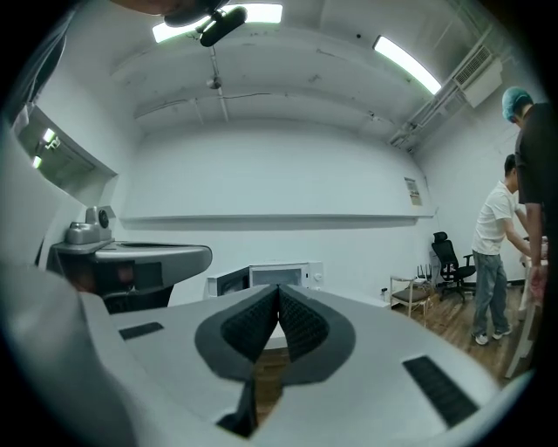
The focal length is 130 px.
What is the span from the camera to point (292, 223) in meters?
1.566

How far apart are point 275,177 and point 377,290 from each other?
2.041 m

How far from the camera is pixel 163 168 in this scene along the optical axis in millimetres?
1410

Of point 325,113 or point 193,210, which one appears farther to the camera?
point 325,113

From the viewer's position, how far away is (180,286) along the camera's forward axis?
121.3 cm

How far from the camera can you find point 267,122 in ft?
5.740

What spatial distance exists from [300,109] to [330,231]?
1868 millimetres

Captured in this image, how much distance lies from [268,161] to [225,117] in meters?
1.064

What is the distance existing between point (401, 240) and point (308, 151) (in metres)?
2.040

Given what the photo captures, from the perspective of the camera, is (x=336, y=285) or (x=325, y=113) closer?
(x=336, y=285)

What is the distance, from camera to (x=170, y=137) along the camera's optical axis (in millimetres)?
1547

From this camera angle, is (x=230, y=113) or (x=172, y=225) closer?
(x=172, y=225)

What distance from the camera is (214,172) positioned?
146.2 centimetres

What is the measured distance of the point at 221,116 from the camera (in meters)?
1.614

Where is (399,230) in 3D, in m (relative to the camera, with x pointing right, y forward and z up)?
(1.971, 1.718, -0.147)

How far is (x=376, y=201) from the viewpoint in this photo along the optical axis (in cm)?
161.2

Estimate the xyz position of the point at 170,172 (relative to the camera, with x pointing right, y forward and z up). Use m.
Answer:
(-1.469, 1.407, 0.666)

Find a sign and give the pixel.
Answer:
(412, 190)
